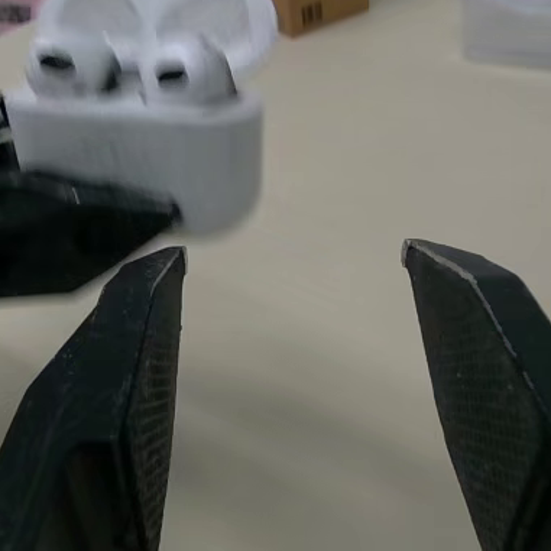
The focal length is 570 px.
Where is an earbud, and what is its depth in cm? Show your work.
Pixel: (182, 70)
Endpoints: (139, 70), (229, 70)
Apparent span = 229 - 139 = 90 px
Actual span ~ 1.9 cm
Depth = focal length * actual span / apparent span = 570 * 1.9 / 90 = 12.0 cm
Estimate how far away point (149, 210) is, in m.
0.124
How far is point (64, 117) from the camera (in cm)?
12.1
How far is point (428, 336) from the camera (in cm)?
9.4
